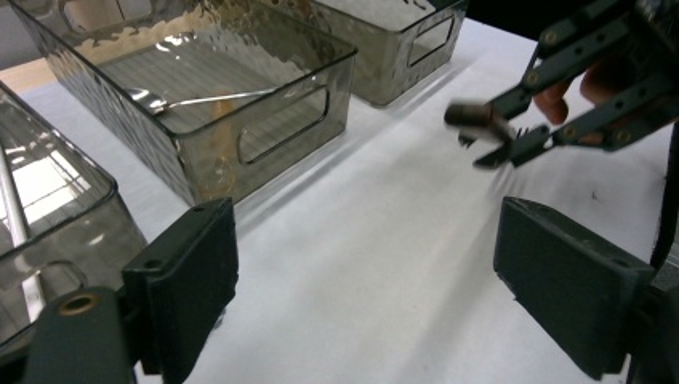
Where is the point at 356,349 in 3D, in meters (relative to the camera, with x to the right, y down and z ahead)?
(0.009, 0.086, 0.191)

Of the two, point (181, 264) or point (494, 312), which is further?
point (494, 312)

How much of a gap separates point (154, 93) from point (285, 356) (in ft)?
0.903

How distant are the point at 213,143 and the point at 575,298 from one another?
7.25 inches

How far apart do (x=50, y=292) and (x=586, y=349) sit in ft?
0.819

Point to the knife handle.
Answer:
[474, 116]

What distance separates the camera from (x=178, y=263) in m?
0.065

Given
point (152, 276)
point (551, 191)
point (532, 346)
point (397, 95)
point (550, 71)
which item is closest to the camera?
point (152, 276)

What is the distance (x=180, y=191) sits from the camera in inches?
9.37

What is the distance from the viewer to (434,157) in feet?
0.985

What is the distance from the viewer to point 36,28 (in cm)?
27.1

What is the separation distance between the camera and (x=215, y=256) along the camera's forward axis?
0.266 ft

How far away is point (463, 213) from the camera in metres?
0.261

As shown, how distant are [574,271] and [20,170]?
1.113 feet

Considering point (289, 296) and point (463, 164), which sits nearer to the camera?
point (289, 296)

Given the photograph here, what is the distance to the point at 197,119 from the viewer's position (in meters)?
0.309

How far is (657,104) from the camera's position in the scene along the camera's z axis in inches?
6.32

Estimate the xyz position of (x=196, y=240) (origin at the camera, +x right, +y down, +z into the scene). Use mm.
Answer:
(-30, 10, 73)
